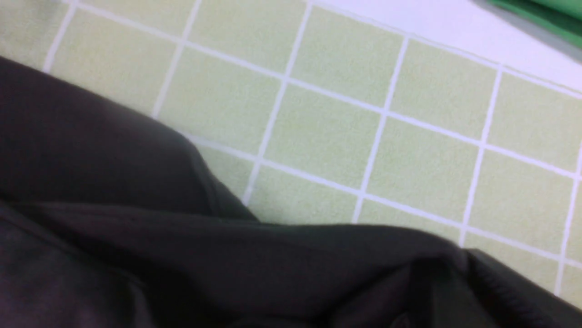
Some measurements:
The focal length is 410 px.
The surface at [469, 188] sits 7.1 in from the camera.
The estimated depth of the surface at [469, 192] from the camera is 7.1 in.
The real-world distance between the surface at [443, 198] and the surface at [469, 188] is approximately 0.5 in.
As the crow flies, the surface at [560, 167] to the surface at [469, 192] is 1.8 in.
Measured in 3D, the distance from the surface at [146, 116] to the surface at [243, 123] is 1.5 in.
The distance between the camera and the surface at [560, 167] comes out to 7.3 in.
